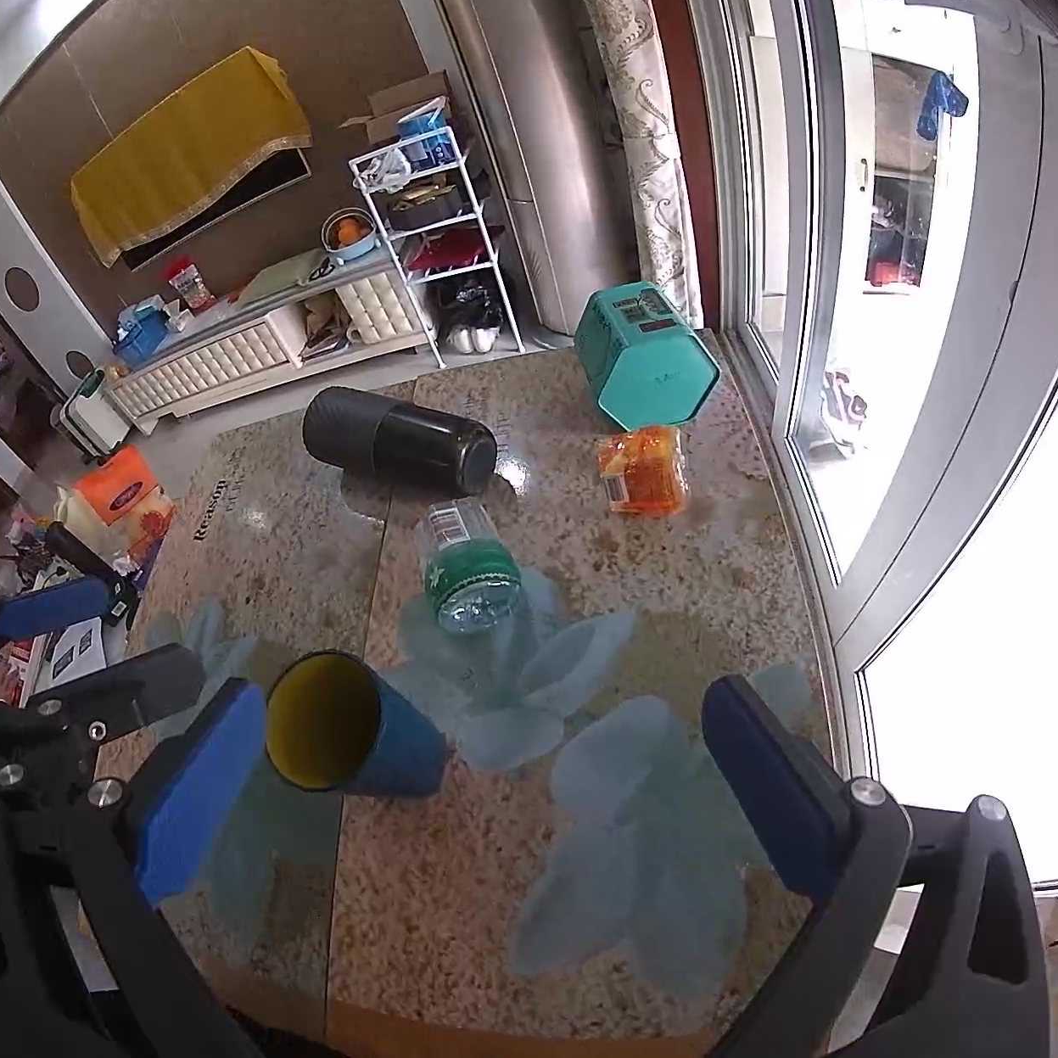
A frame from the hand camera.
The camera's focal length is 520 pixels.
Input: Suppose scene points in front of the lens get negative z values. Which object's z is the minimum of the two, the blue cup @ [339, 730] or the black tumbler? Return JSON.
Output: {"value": "the black tumbler"}
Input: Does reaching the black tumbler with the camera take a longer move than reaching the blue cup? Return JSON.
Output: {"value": "yes"}
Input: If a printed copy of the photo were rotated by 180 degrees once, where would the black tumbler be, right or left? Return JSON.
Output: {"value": "right"}
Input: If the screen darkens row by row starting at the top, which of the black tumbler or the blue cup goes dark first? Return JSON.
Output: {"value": "the black tumbler"}
